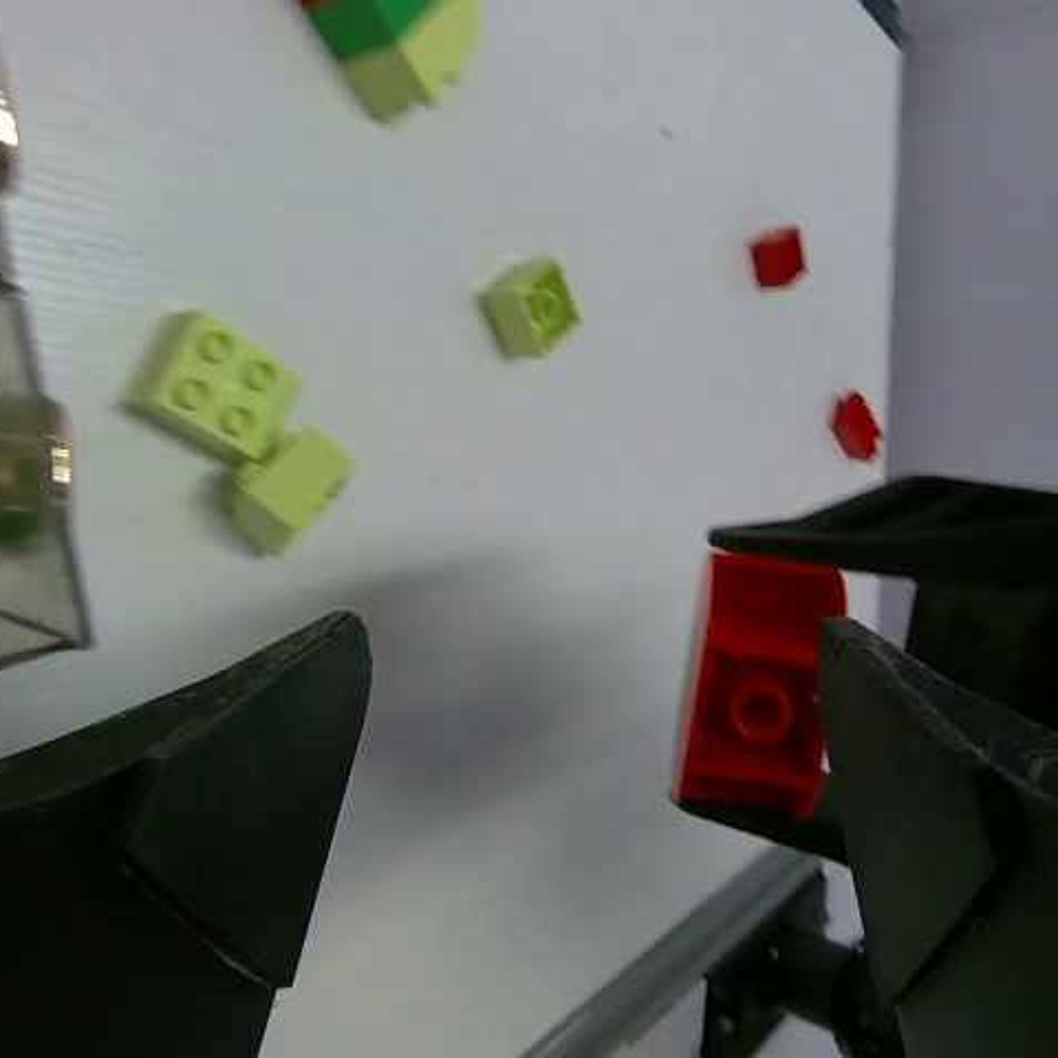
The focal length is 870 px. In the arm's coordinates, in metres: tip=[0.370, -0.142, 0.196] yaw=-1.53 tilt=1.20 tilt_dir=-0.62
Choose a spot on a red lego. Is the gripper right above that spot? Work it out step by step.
Red lego: at (752, 728)
Spot straight below the gripper: (76, 575)
Offset right in the picture ≈ 0.059 m
Offset up in the picture ≈ -0.030 m
Picture right, in the arm's axes = (cos(yaw), sin(yaw)) = (cos(-1.53), sin(-1.53)) = (0.041, -0.999)
Picture up, in the arm's axes = (-sin(yaw), cos(yaw)) = (0.999, 0.041)
Move = offset right × picture right + offset up × picture up = 0.059 × (0.041, -0.999) + (-0.030) × (0.999, 0.041) = (-0.028, -0.060) m
New position = tip + move = (0.370, -0.142) + (-0.028, -0.060) = (0.342, -0.202) m
Length of the move = √((-0.028)² + (-0.060)²) = 0.066 m
Lined up (within 0.02 m)? 0.066 ≥ 0.02, so no
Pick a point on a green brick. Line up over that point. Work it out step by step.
Green brick: at (208, 386)
Spot straight below the gripper: (76, 575)
Offset right in the picture ≈ 0.027 m
Offset up in the picture ≈ 0.054 m
Picture right, in the arm's axes = (cos(yaw), sin(yaw)) = (cos(-1.53), sin(-1.53)) = (0.041, -0.999)
Picture up, in the arm's axes = (-sin(yaw), cos(yaw)) = (0.999, 0.041)
Move = offset right × picture right + offset up × picture up = 0.027 × (0.041, -0.999) + 0.054 × (0.999, 0.041) = (0.055, -0.025) m
New position = tip + move = (0.370, -0.142) + (0.055, -0.025) = (0.425, -0.167) m
Length of the move = √(0.055² + (-0.025)²) = 0.060 m
Already lined up (within 0.02 m)? 0.060 ≥ 0.02, so no
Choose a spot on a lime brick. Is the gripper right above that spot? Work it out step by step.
Lime brick: at (276, 497)
Spot straight below the gripper: (76, 575)
Offset right in the picture ≈ 0.044 m
Offset up in the picture ≈ 0.022 m
Picture right, in the arm's axes = (cos(yaw), sin(yaw)) = (cos(-1.53), sin(-1.53)) = (0.041, -0.999)
Picture up, in the arm's axes = (-sin(yaw), cos(yaw)) = (0.999, 0.041)
Move = offset right × picture right + offset up × picture up = 0.044 × (0.041, -0.999) + 0.022 × (0.999, 0.041) = (0.024, -0.043) m
New position = tip + move = (0.370, -0.142) + (0.024, -0.043) = (0.394, -0.185) m
Length of the move = √(0.024² + (-0.043)²) = 0.049 m
Lined up (within 0.02 m)? 0.049 ≥ 0.02, so no
